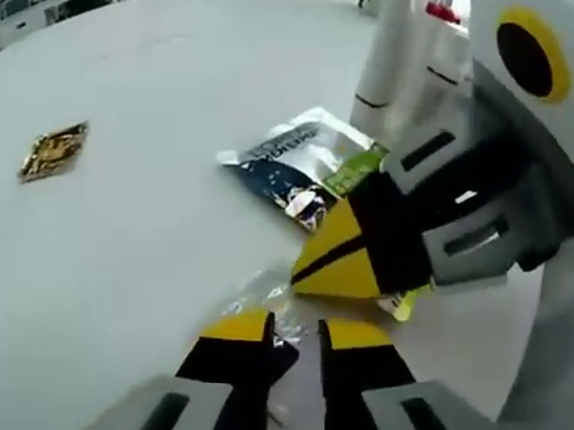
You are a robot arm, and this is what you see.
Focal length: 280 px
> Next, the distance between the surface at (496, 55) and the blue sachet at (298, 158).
14.9 centimeters
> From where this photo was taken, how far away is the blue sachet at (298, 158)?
19.4 centimeters
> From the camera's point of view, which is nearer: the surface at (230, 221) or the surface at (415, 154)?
the surface at (415, 154)
